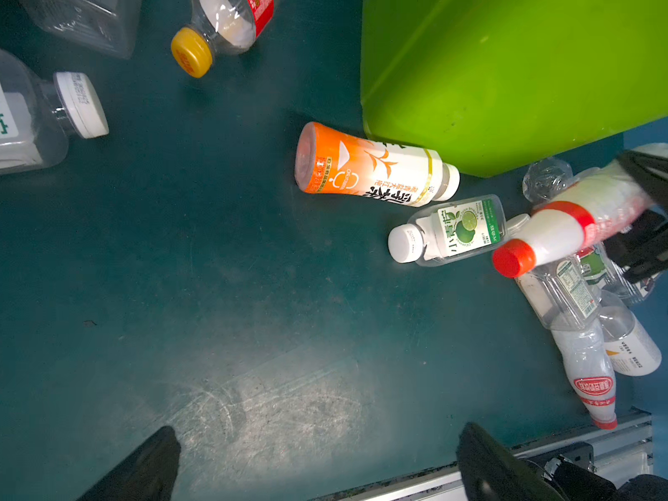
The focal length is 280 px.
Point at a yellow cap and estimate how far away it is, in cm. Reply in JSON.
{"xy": [191, 47], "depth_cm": 22.4}
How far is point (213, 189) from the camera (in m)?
0.268
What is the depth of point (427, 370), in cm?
35.5
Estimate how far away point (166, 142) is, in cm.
25.5
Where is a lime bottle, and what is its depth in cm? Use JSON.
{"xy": [1, 119], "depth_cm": 18.2}
